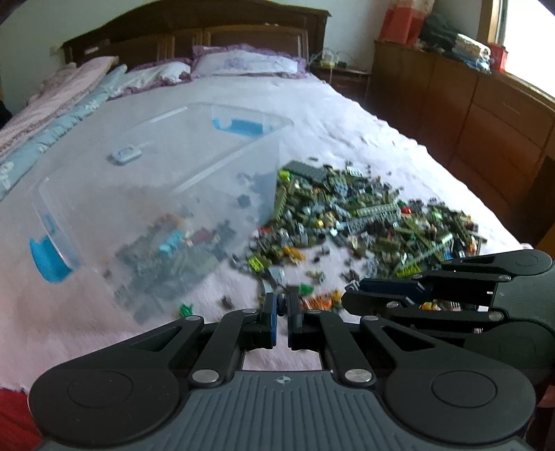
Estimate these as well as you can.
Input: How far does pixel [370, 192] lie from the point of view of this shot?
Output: I'd say 45.2 centimetres.
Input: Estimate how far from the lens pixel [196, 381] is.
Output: It's roughly 5.6 centimetres from the lens.
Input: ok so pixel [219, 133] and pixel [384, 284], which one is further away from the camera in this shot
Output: My answer is pixel [219, 133].
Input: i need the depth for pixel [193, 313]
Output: Somewhere near 26.2 centimetres.
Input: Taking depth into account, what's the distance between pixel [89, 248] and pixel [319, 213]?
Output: They're about 35.5 centimetres apart.
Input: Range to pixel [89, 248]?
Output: About 30.9 centimetres from the camera.
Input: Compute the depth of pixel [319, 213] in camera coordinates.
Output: The camera is 38.1 centimetres from pixel [319, 213].
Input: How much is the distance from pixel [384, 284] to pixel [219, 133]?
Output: That's roughly 31.8 centimetres.
